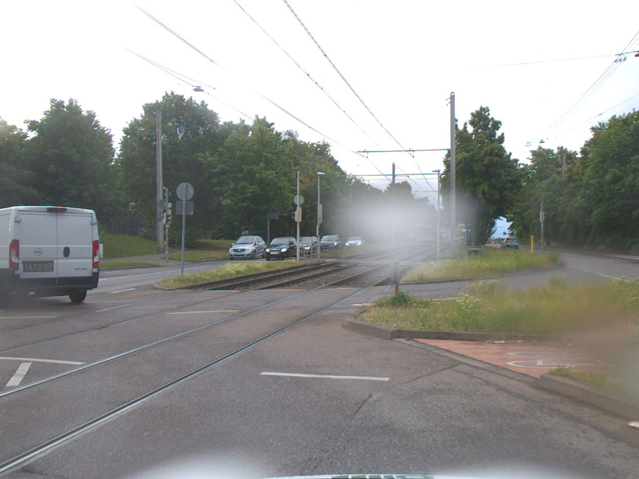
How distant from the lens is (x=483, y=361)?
7.69m

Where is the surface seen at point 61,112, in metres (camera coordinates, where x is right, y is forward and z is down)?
(-16.65, 42.42, -7.84)

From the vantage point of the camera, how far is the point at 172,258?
42868 millimetres

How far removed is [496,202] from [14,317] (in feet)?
143

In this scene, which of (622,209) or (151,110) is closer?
(622,209)

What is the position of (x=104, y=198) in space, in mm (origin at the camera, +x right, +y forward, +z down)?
(-13774, 42005, -2493)

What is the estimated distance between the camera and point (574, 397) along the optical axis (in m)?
5.95

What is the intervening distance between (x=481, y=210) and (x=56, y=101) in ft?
105

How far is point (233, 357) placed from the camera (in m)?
8.84

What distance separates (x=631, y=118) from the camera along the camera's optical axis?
5192cm

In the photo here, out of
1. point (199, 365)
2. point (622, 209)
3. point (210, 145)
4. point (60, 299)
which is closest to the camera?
point (199, 365)

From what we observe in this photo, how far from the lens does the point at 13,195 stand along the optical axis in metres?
38.4

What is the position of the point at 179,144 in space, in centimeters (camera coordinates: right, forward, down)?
(-1178, 5502, -766)

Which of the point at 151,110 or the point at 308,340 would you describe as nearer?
the point at 308,340

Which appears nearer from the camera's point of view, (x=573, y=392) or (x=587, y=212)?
(x=573, y=392)

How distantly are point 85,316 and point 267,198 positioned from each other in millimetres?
45969

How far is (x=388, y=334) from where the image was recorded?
957 cm

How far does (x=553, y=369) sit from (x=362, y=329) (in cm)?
368

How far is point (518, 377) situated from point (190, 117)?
54.0 meters

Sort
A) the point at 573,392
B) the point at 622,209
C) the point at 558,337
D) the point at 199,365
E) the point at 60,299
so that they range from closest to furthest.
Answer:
the point at 573,392 < the point at 199,365 < the point at 558,337 < the point at 60,299 < the point at 622,209

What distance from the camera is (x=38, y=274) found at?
47.3 feet

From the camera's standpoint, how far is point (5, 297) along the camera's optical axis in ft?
46.0

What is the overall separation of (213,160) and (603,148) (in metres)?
36.4
